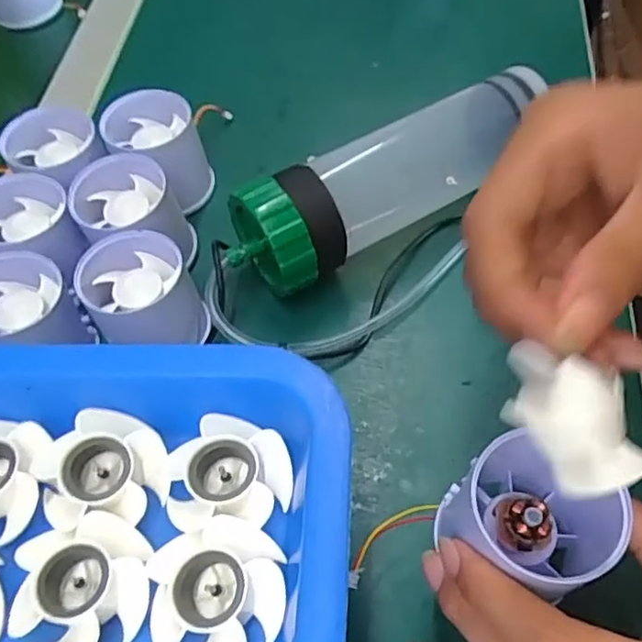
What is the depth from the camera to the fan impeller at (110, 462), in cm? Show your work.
Opposite edges: (34, 469), (169, 469)
Actual size across the line of sight ~ 4.7 cm
Size in pixels = 169 - 34 = 135 px
Focal length ~ 620 px
Depth = focal length * actual size / size in pixels = 620 * 4.7 / 135 = 21.6 cm
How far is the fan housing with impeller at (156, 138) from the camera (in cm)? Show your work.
Opposite edges: (109, 105), (213, 193)
Actual size across the line of sight ~ 8.0 cm
Size in pixels = sqrt((213 - 109)**2 + (193 - 105)**2) = 136 px
Depth = focal length * actual size / size in pixels = 620 * 8.0 / 136 = 36.5 cm
